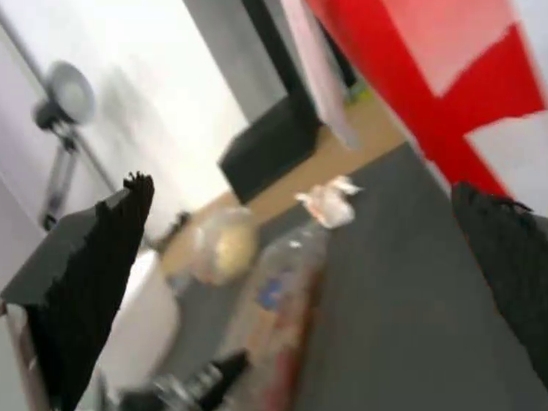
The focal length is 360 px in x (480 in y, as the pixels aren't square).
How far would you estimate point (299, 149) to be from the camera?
78.3 centimetres

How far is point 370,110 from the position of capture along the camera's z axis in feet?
2.282

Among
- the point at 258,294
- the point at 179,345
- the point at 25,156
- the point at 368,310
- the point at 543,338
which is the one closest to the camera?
the point at 543,338

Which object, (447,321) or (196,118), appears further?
(196,118)

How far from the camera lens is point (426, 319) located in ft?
0.997

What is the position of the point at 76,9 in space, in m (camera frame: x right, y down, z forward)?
(-0.533, -0.396, 0.934)

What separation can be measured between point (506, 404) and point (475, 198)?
17.2 centimetres

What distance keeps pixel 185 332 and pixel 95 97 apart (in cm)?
61.4

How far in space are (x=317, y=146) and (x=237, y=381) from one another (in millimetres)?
491

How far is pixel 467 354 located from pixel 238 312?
0.277 m

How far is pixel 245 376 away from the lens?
0.378 metres

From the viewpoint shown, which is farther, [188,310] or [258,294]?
[188,310]

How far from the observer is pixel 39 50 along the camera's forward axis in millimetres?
1029

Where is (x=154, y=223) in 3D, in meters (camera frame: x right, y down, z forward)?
(-0.397, 0.043, 1.182)

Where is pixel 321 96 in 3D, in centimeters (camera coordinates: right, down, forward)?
(3.4, -6.0, 25.7)

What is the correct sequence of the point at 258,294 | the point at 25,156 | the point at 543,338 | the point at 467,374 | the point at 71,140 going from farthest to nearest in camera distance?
the point at 25,156
the point at 71,140
the point at 258,294
the point at 467,374
the point at 543,338

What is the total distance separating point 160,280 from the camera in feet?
2.006

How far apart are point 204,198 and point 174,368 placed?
58.7 centimetres

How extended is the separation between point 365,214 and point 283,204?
0.245 m

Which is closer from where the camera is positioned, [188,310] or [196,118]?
[188,310]

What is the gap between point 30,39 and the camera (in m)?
1.022

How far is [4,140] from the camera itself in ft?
3.889

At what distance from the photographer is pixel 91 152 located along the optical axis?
1.135 meters
